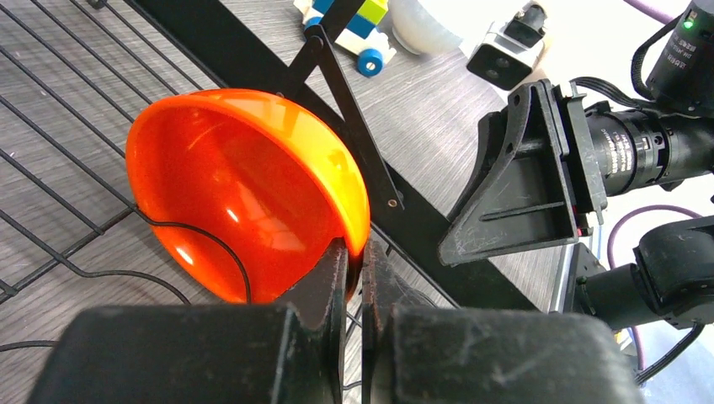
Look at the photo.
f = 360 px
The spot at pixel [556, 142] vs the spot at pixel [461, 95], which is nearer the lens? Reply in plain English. The spot at pixel [556, 142] is closer.
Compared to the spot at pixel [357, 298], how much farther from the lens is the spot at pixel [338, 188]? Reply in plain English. 1.6 inches.
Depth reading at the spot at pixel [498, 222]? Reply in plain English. The depth is 8.7 inches.
